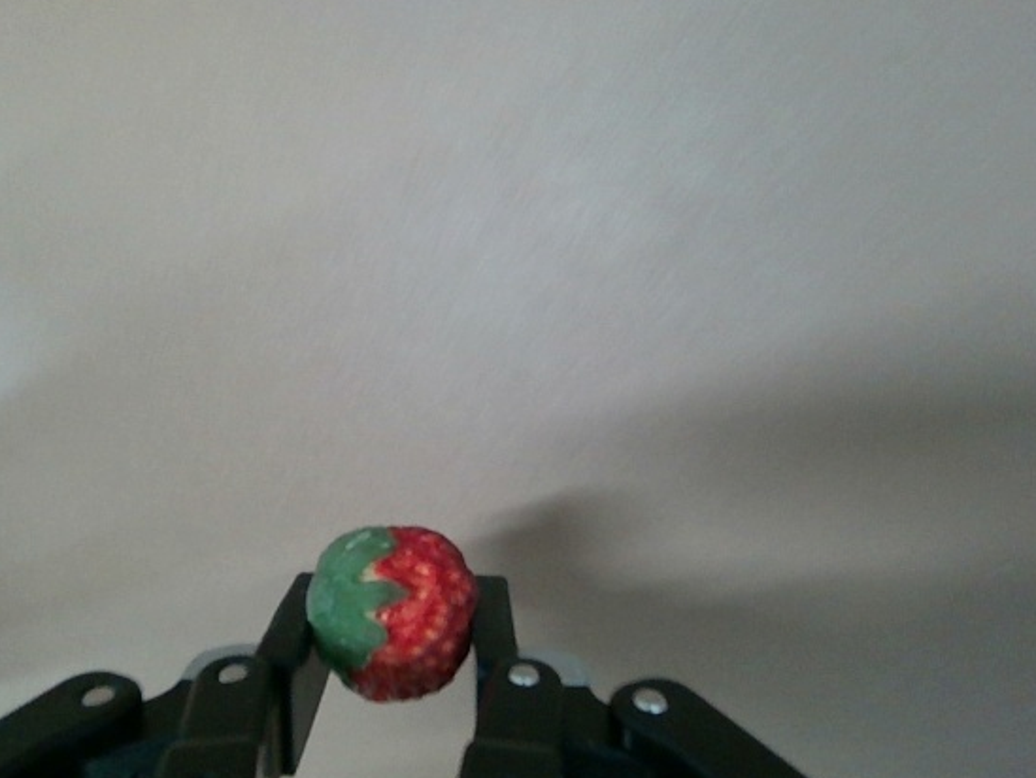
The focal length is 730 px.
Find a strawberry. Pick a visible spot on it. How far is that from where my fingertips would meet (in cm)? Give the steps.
Where the fingertips would meet: pixel (403, 618), depth ≈ 16.4 cm
Strawberry: pixel (393, 612), depth ≈ 13.2 cm
Forward = object depth - fingertip depth = 13.2 - 16.4 = -3.2 cm
Right of the fingertips ≈ 0.0 cm
Down from the fingertips ≈ -1.3 cm
Straight-line distance = √(forward² + right² + down²) = √((-3.2)² + 0.0² + (-1.3)²) = 3.5 cm
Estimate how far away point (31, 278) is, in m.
0.26
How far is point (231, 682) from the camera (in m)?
0.12
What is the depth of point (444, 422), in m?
0.20
